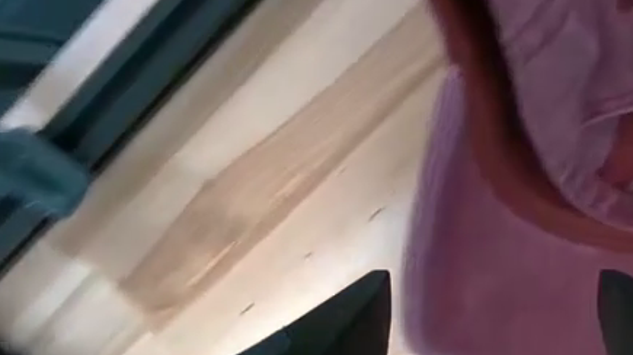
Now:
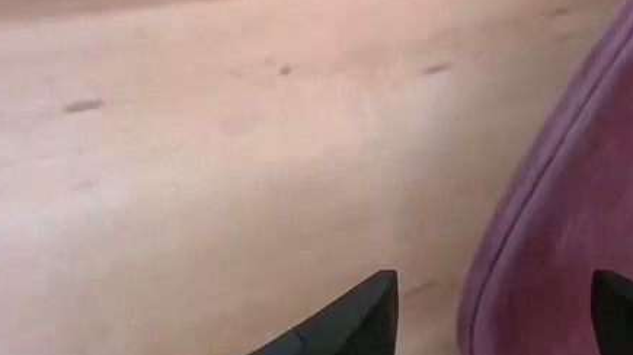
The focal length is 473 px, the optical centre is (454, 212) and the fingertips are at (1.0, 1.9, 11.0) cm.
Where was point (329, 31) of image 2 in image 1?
[316, 224]
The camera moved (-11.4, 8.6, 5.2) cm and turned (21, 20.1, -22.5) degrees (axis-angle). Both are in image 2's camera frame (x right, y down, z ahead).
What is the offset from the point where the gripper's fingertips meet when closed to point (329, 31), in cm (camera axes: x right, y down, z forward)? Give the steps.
Same point in image 1: (316, 224)
Lens distortion: small
With the camera's turn undone = (316, 224) rotated by (-21, -20.1, 22.5) degrees = (61, 315)
Shift in y = 315 - 31 = 284 px
Pixels from centre = 315 - 212 = 103 px
Depth = (focal length · move down - pixels from centre · move ahead) / shift = (473 · 8.6 - 103 · 5.2) / 284 = (4067.8 - 535.6) / 284 = 3532.2 / 284 = 12.4 cm
Right of the camera = (x - centre x) · depth / focal length = (329 - 454) · 12.4 / 473 = -3.3 cm
Down from the camera = (y - centre y) · depth / focal length = (31 - 212) · 12.4 / 473 = -4.7 cm
From the fingertips = (right, down, depth) - fingertips = (-3.3, -4.7, 12.4) - (1.0, 1.9, 11.0) = (-4.3, -6.6, 1.4) cm
Would the fingertips close on that exact spot? no
